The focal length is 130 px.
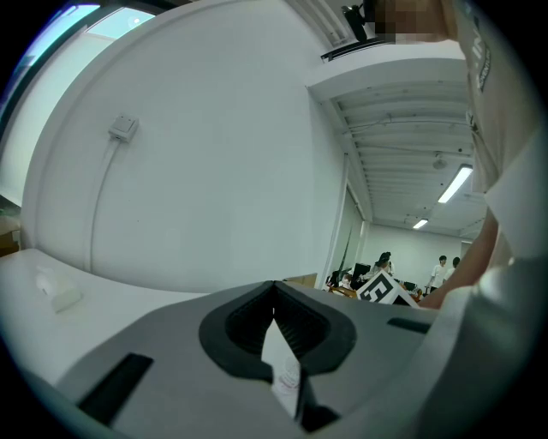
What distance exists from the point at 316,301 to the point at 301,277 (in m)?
1.135

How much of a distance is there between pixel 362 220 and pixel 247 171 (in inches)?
182.60

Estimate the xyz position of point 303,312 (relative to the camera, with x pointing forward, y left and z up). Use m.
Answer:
(0.067, -0.018, -0.057)

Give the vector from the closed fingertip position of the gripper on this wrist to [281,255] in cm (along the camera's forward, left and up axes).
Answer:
(75.3, -4.3, -19.9)

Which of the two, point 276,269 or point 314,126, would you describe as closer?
point 276,269

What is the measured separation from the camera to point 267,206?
726 mm

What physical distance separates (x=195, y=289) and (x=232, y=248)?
253 mm

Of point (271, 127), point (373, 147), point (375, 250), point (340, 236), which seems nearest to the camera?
point (271, 127)

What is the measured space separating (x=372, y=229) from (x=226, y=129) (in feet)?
16.897

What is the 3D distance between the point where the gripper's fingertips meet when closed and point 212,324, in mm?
73

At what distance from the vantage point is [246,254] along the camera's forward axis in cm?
65.7

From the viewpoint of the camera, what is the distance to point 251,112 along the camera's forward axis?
0.564 metres

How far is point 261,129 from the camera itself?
625mm

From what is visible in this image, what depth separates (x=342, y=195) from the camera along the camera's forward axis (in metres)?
1.598

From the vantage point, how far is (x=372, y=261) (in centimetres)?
369.8

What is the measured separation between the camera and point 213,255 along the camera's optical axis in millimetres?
532

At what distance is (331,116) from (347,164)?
74.7 centimetres

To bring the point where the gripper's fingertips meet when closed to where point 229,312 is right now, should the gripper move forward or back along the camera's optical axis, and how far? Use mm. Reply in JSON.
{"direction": "back", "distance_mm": 51}

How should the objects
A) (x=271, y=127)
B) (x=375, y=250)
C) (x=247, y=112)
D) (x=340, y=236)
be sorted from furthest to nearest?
(x=375, y=250) → (x=340, y=236) → (x=271, y=127) → (x=247, y=112)

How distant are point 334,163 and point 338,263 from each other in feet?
7.143

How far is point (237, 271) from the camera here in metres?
0.628

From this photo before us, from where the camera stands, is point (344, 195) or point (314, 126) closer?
point (314, 126)

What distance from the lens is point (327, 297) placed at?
7.3 centimetres

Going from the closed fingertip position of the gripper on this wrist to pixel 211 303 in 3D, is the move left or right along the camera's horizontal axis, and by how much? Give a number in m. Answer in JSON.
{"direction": "left", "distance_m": 0.046}

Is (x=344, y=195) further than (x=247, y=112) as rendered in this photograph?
Yes

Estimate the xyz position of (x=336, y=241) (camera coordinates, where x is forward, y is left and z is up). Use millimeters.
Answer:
(1549, -797, -296)

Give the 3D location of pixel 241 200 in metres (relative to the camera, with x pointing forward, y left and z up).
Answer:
(0.603, 0.157, 0.086)
